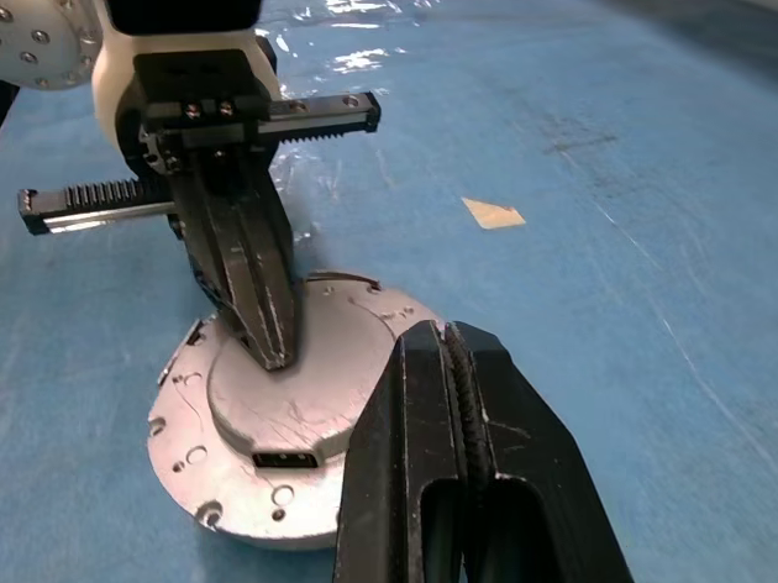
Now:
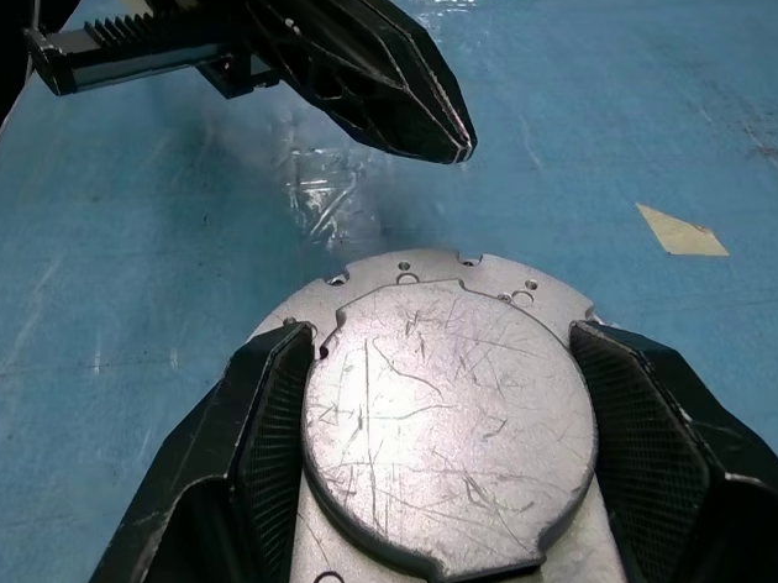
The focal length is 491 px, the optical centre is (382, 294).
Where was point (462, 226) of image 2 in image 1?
[333, 235]
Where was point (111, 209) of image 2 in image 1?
[64, 266]
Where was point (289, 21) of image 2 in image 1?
moved
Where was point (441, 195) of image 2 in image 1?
[317, 216]
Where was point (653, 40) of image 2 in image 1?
[482, 75]
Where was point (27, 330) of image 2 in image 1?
[12, 359]
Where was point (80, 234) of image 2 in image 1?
[42, 287]
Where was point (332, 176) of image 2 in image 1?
hidden
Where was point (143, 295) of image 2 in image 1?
[98, 321]
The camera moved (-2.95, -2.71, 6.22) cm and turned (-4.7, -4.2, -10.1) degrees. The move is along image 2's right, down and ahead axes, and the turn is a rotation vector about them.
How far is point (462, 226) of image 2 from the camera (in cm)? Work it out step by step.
Same point in image 1: (333, 235)
Lens distortion: small
Without the rotation = (333, 235) rotated by (4.7, 4.2, 10.1) degrees = (383, 190)
Shift in x = 383 - 462 = -79 px
Pixels from centre = 383 - 382 = 1 px
Depth = (focal length · move right - pixels from centre · move ahead) / shift = (491 · (-2.95) - 1 · 6.22) / (-79) = (-1448.45 - 6.22) / (-79) = -1454.67 / (-79) = 18.4 cm
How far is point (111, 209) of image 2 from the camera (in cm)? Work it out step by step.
Same point in image 1: (64, 266)
Lens distortion: small
Without the rotation = (64, 266) rotated by (4.7, 4.2, 10.1) degrees = (122, 177)
Shift in y = 177 - 209 = -32 px
Pixels from centre = 177 - 294 = -117 px
Depth = (focal length · move down - pixels from centre · move ahead) / shift = (491 · (-2.71) - (-117) · 6.22) / (-32) = (-1330.61 - (-727.74)) / (-32) = -602.87 / (-32) = 18.8 cm
